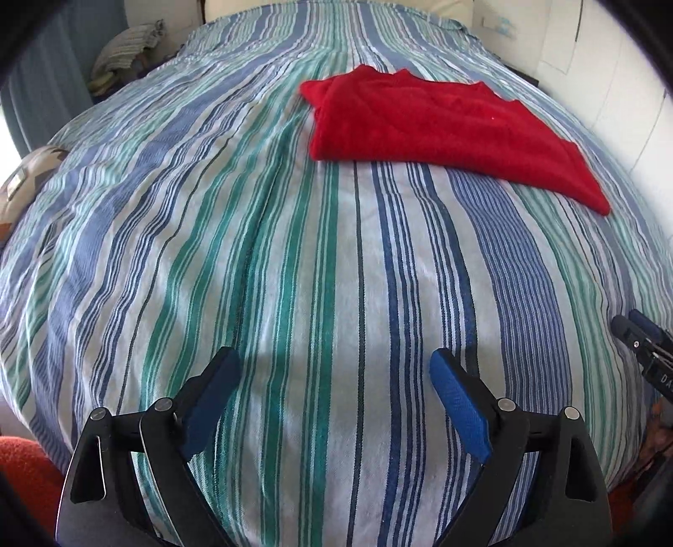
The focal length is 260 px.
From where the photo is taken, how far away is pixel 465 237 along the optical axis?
0.474 feet

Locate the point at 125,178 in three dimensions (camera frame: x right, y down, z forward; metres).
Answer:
(-0.211, -0.103, 0.186)

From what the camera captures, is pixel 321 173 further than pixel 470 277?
Yes

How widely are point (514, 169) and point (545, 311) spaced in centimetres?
13.5

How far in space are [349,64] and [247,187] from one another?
387mm

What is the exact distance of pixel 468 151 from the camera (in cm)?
17.2

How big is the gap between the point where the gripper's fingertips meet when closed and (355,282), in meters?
0.035

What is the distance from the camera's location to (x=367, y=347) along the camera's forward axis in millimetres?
115

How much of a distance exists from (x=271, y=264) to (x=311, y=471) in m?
0.103

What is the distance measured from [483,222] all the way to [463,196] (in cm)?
2.7

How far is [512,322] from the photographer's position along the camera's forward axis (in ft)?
0.382

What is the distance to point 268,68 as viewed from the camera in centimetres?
35.9

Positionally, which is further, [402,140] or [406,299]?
[402,140]

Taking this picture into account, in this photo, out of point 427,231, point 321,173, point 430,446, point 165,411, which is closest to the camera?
point 165,411

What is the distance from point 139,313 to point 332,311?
11.0 cm

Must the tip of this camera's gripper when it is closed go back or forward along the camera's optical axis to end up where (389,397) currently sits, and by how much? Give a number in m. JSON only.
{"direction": "back", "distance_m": 0.028}

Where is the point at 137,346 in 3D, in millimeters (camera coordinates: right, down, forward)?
(-105, 36, 107)

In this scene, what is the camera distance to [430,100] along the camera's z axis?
0.215 meters

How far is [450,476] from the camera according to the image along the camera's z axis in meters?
0.081

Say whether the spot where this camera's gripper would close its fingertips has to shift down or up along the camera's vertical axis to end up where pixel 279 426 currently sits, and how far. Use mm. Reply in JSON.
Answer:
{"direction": "down", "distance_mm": 27}

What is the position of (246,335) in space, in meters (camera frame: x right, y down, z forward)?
(-0.041, 0.027, 0.117)

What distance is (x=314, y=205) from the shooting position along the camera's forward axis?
6.29 inches

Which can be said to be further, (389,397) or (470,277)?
(470,277)

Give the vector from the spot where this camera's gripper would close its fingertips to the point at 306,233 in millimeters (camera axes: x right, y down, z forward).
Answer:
(-15, -61, 17)

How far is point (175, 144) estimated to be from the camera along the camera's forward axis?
8.31 inches

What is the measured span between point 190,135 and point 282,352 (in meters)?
0.252

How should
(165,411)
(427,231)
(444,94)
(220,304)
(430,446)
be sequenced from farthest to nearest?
1. (444,94)
2. (427,231)
3. (220,304)
4. (430,446)
5. (165,411)
